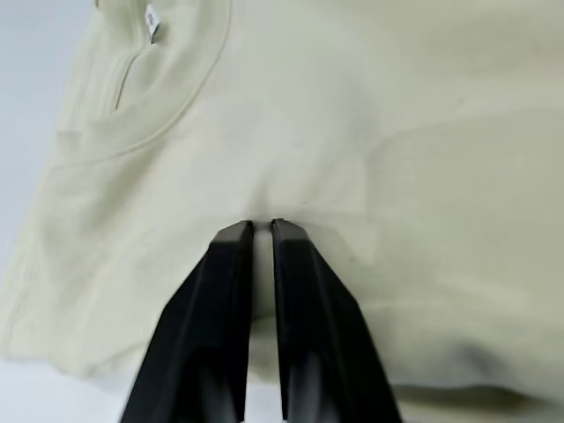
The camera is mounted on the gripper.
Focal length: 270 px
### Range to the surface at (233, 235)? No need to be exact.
8 cm

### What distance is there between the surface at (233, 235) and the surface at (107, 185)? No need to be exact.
9 cm

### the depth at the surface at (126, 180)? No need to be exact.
12 cm

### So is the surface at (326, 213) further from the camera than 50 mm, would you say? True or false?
true

